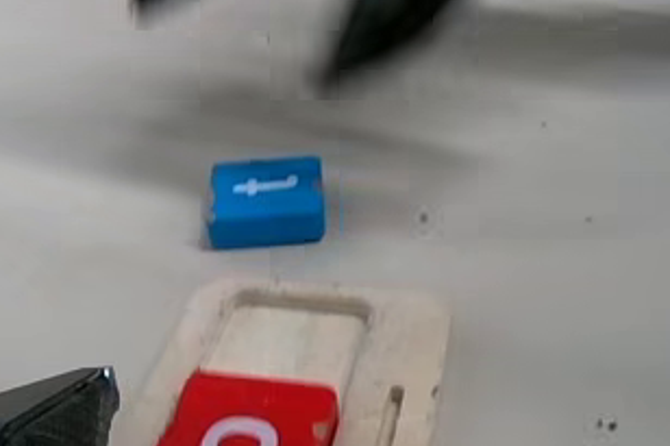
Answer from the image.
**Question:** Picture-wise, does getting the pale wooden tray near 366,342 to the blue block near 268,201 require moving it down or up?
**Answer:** Up.

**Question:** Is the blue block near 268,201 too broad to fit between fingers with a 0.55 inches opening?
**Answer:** Yep.

